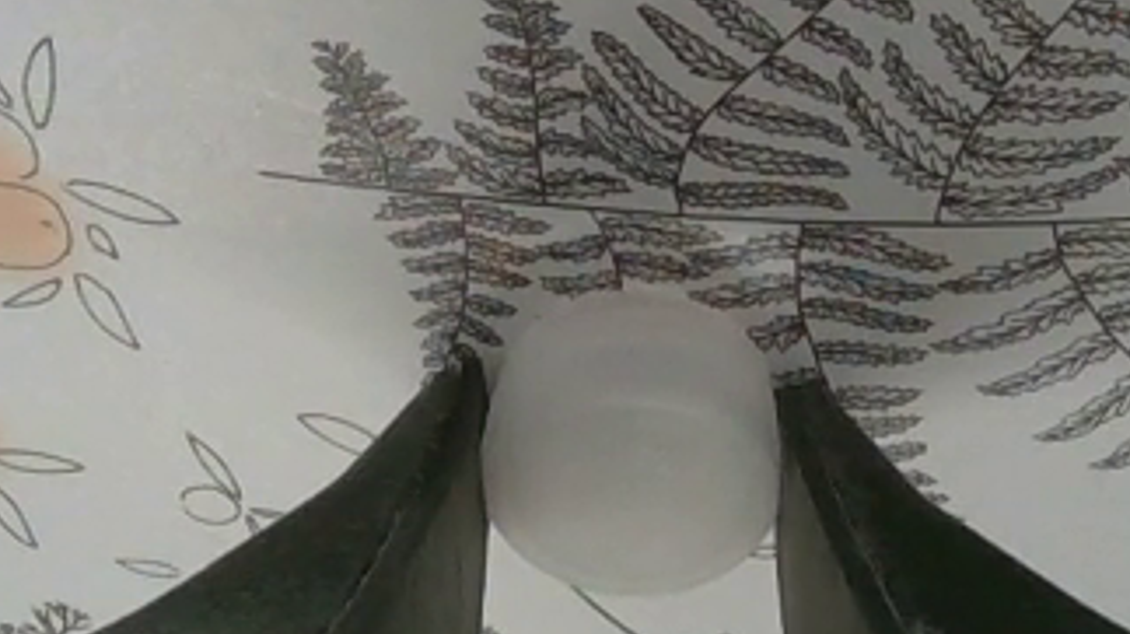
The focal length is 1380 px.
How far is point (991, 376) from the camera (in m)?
0.146
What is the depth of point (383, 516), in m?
0.101
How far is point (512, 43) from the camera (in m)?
0.126
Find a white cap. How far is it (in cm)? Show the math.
Location: (634, 425)
Endpoints: (631, 292), (631, 593)
Size in pixels = 593 − 292 = 301 px
Real size ≈ 3.1 cm
Depth = focal length × real size ÷ size in pixels = 1380 × 3.1 ÷ 301 = 14.2 cm
